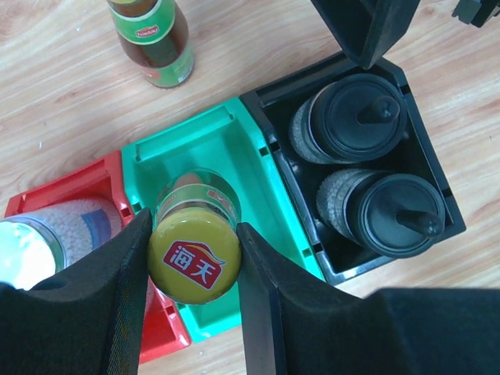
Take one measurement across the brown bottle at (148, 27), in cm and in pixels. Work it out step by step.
Actual size ≈ 4.7 cm
Edge pixels: (119, 40), (182, 13)
Size in pixels = √((182 - 119)² + (40 - 13)²) = 69 px
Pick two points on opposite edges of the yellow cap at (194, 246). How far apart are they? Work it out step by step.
Actual size ≈ 3.3 cm
Edge pixels: (194, 207), (194, 303)
Size in pixels = 303 - 207 = 96 px
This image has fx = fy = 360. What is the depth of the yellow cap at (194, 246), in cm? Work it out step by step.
Distance from the camera = focal length · actual size / size in pixels = 360 · 3.3 / 96 = 12.4 cm
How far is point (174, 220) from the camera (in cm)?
11.9
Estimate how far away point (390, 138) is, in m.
0.249
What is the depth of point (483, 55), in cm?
34.9
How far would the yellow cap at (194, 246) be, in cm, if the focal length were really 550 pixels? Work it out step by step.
Distance from the camera = focal length · actual size / size in pixels = 550 · 3.3 / 96 = 18.9 cm
